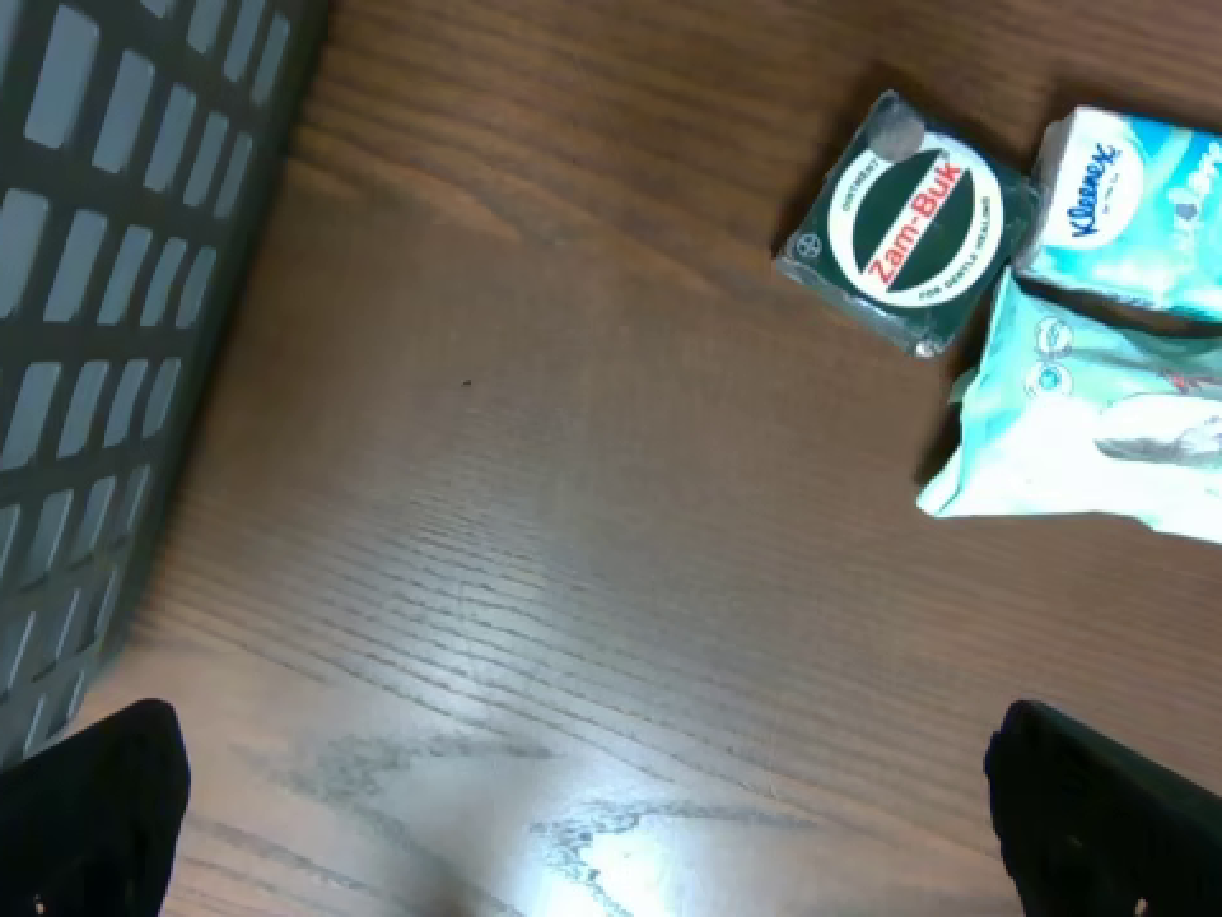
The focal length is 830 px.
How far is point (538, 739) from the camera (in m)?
0.314
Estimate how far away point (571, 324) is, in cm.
30.0
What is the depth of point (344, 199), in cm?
30.1
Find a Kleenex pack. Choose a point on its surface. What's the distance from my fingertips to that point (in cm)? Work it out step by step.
Where the fingertips would meet: pixel (571, 753), depth ~ 9.5 cm
Kleenex pack: pixel (1169, 199), depth ~ 25.7 cm
Ahead = object depth - fingertip depth = 25.7 - 9.5 = 16.2 cm
Right of the fingertips ~ 18.6 cm
Down from the fingertips ~ -11.6 cm
Total distance = sqrt(ahead**2 + right**2 + down**2) = sqrt(16.2**2 + 18.6**2 + (-11.6)**2) = 27.3 cm
